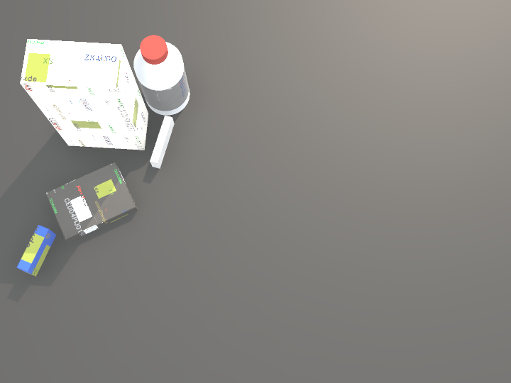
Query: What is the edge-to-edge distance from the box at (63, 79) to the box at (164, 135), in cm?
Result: 1.6 cm
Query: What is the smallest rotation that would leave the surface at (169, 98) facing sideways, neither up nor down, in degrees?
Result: 0 deg
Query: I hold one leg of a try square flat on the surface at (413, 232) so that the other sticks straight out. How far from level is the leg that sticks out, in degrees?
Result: 90 deg
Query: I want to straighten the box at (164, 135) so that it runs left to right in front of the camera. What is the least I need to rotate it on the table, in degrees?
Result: 75 deg
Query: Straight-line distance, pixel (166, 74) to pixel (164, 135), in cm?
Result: 9.1 cm
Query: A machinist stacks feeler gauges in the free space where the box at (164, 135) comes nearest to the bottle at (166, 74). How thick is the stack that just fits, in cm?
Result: 0.9 cm
